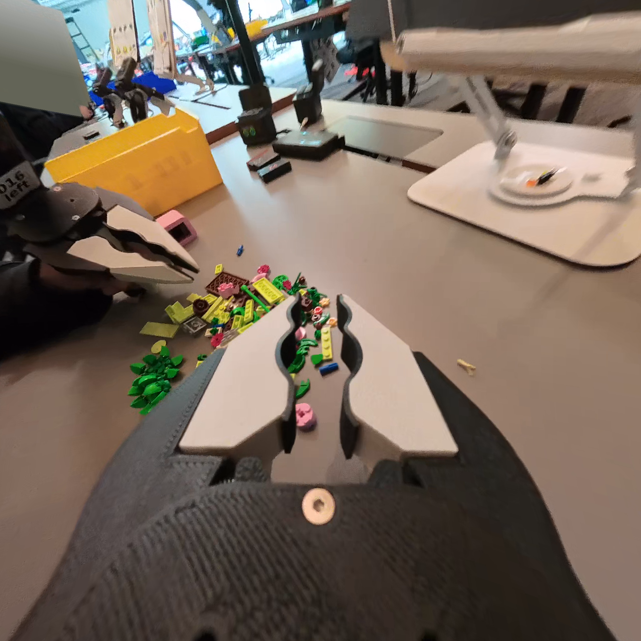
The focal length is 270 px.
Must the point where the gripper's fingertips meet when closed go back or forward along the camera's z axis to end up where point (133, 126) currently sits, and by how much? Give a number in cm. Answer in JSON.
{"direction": "forward", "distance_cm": 39.1}

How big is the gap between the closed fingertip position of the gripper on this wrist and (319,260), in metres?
0.162

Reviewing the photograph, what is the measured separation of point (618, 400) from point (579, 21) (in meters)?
0.212

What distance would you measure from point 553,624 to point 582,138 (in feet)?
1.592

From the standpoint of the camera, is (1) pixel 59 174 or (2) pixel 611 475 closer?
(2) pixel 611 475

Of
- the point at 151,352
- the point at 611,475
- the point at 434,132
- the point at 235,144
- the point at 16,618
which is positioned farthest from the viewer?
the point at 235,144

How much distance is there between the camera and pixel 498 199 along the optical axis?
291mm

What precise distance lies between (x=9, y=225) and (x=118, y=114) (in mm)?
1260

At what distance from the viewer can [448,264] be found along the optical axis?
25.6 centimetres

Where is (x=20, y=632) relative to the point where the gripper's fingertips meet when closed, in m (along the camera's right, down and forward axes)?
(-0.044, 0.060, -0.114)

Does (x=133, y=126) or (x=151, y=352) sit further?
(x=133, y=126)

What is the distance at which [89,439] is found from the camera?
0.229 m

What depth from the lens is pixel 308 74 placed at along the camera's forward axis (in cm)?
277.0

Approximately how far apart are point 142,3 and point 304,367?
7.180 metres

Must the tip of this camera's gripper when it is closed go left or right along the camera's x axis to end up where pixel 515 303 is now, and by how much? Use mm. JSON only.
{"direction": "right", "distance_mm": 155}

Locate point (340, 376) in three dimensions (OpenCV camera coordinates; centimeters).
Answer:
(1.5, 4.4, 21.1)

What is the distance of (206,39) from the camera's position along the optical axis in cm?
391.3

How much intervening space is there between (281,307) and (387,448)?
73 millimetres

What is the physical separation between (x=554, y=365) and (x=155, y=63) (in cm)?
164.4

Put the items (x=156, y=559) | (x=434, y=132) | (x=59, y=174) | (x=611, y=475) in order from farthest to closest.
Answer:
1. (x=59, y=174)
2. (x=434, y=132)
3. (x=611, y=475)
4. (x=156, y=559)

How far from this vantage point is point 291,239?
34.6 cm

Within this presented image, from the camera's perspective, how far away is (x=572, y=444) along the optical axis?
0.497ft

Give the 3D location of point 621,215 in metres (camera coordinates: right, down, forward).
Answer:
(0.266, -0.093, 0.238)

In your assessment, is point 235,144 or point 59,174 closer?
point 59,174

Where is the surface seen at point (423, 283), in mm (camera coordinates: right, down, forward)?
(96, -34, 249)

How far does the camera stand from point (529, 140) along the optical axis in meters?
0.355

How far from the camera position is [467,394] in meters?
0.181
